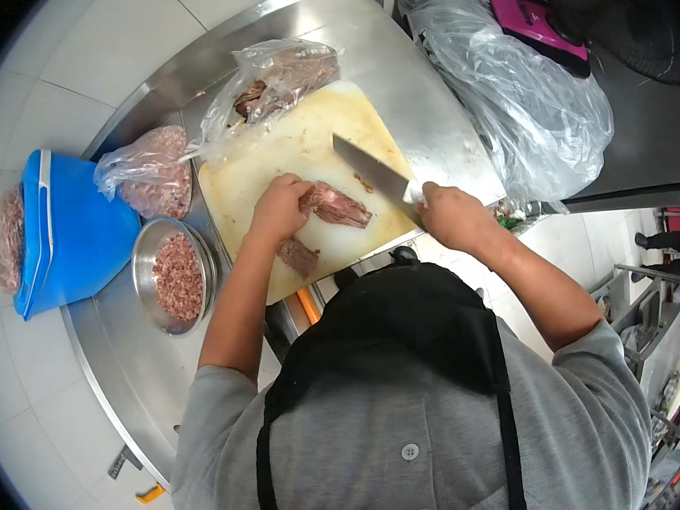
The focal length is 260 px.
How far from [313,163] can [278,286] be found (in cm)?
24.3

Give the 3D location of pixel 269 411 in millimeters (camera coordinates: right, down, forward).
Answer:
(-67, 143, 203)

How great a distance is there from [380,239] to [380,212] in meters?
0.049

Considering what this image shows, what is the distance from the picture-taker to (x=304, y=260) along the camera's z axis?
0.470 m

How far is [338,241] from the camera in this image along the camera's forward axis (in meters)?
0.469

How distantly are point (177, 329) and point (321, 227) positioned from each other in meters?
0.384

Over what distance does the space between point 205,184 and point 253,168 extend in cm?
12.1

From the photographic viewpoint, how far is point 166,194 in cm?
49.2

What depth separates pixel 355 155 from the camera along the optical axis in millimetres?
411

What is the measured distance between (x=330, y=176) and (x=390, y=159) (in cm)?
11.5

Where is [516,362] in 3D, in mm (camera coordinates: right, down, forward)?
(152, 91, 173)

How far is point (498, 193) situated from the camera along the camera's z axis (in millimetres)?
457

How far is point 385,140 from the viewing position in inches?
17.54

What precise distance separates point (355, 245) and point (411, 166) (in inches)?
7.43

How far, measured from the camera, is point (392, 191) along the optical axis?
433 millimetres

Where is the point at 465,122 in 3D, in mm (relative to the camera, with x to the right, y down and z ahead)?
(255, -278, 446)

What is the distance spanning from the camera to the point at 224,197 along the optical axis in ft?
1.607

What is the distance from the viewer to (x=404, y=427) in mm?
157
